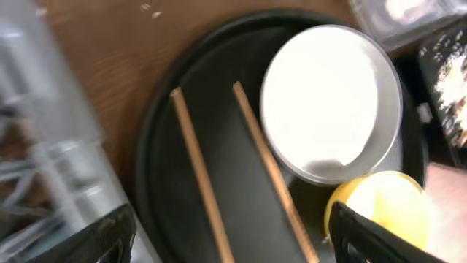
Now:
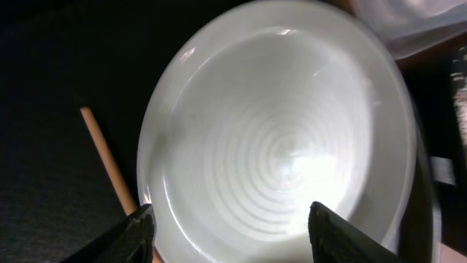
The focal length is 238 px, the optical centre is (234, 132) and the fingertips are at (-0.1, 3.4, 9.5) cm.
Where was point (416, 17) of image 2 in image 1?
[398, 25]
